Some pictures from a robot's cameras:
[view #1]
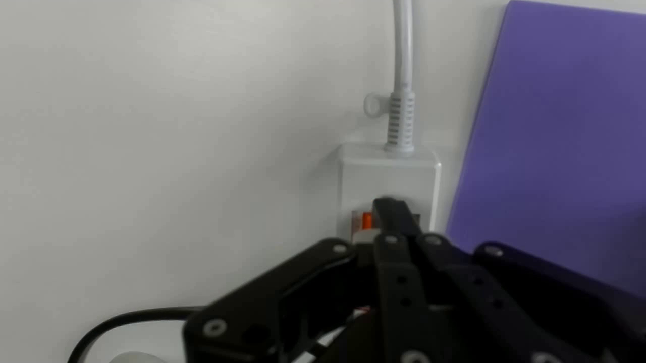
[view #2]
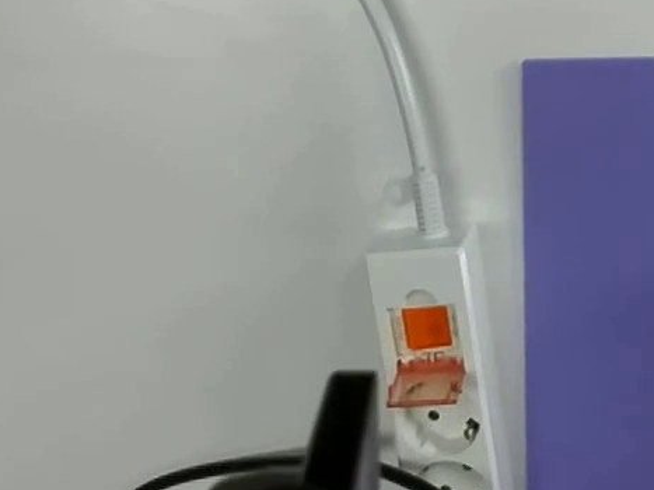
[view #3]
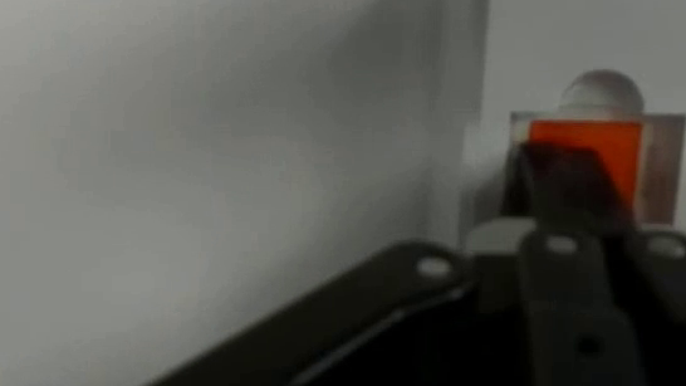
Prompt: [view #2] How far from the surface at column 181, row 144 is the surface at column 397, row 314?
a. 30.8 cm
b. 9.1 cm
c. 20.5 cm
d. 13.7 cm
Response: d. 13.7 cm

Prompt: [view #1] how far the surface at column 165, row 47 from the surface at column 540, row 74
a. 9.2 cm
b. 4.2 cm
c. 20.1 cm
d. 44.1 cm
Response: c. 20.1 cm

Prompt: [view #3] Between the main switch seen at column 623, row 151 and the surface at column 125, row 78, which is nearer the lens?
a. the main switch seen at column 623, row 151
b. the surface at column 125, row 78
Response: a. the main switch seen at column 623, row 151

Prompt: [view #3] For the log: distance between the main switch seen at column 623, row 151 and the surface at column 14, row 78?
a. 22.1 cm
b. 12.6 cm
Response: b. 12.6 cm

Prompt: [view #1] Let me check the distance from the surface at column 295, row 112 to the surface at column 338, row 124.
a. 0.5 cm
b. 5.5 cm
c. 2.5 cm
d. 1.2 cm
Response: c. 2.5 cm

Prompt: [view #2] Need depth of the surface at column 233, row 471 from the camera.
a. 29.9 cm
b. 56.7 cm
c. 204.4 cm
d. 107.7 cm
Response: b. 56.7 cm

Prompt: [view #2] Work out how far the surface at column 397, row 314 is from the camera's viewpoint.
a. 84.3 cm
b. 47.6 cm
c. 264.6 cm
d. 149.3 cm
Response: b. 47.6 cm

